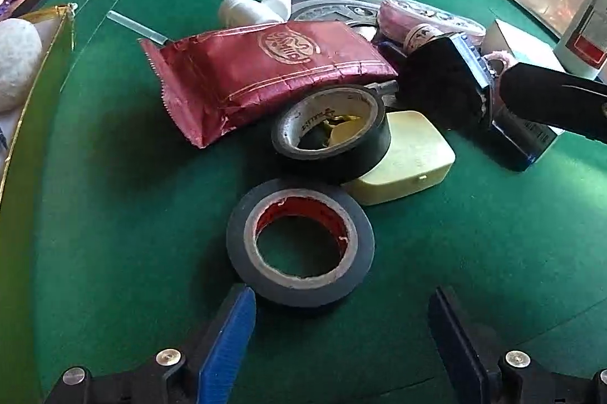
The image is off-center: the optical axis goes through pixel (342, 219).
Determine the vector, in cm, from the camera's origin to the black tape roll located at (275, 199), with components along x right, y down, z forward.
(-2.8, -0.5, 14.7)
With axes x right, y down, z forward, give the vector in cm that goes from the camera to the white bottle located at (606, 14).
(35.2, -26.2, 29.5)
